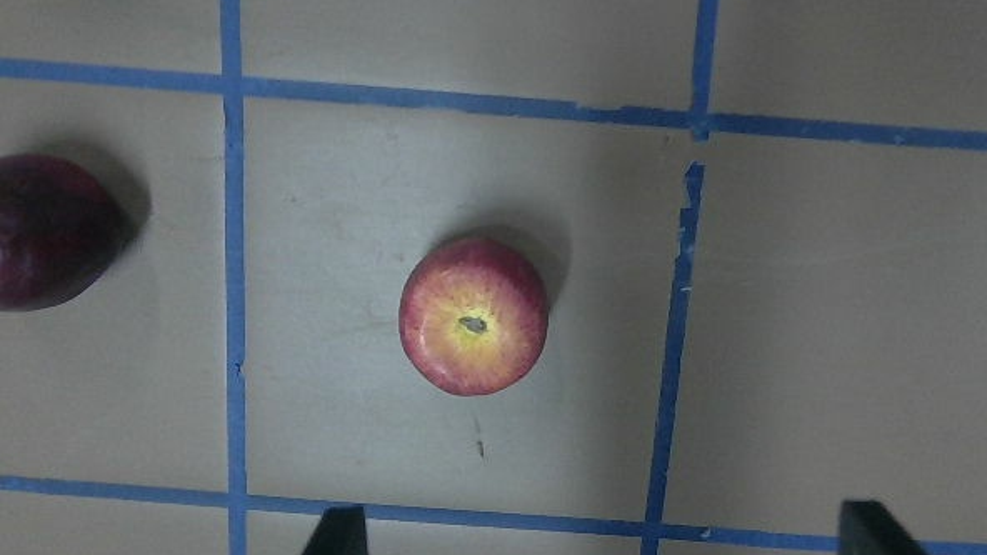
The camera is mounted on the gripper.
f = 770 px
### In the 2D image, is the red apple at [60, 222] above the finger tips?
Yes.

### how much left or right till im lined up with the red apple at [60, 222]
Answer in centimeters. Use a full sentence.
Compared with the fingertips, the red apple at [60, 222] sits off to the side by 23.8 cm to the left.

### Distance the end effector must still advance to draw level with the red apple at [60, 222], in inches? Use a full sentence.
In the gripper's forward direction, the gap from the tips to the red apple at [60, 222] measures 8.2 in.

